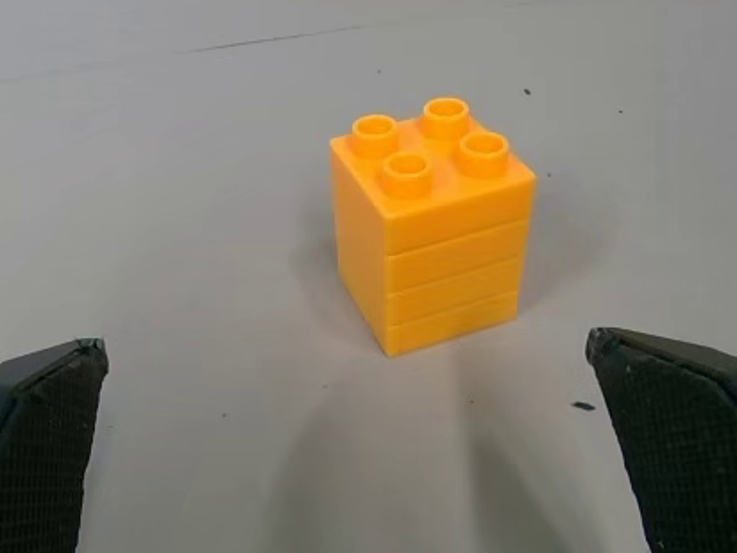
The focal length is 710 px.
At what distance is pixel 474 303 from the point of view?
0.509 ft

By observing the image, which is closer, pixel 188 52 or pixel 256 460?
pixel 256 460

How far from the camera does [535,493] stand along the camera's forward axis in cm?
13.0

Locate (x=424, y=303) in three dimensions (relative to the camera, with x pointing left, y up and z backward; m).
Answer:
(-0.011, -0.006, -0.149)

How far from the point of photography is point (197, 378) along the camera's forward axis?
0.15 m

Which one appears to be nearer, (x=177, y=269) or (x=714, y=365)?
(x=714, y=365)

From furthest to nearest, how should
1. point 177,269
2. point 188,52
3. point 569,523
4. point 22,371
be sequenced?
point 188,52
point 177,269
point 569,523
point 22,371

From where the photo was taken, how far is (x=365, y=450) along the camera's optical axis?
13.8cm

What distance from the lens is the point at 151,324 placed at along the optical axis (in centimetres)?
16.2

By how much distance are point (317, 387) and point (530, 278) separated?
61mm

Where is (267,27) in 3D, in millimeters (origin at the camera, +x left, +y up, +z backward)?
(42, 102, -292)

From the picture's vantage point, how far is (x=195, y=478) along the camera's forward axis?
131 mm

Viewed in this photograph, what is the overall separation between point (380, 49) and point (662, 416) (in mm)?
217

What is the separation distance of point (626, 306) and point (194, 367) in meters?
0.10

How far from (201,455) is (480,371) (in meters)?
0.06

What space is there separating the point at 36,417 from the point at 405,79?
20.7 cm

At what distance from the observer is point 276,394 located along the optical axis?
0.15 meters

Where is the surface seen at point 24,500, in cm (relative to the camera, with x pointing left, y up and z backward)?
(3.4, -2.2, -6.6)

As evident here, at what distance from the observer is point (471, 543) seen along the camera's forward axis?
0.12 m

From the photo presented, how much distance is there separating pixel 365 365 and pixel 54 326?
75 mm

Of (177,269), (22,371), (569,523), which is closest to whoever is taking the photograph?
(22,371)

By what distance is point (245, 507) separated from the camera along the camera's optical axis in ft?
0.42

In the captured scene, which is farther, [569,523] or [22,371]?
[569,523]
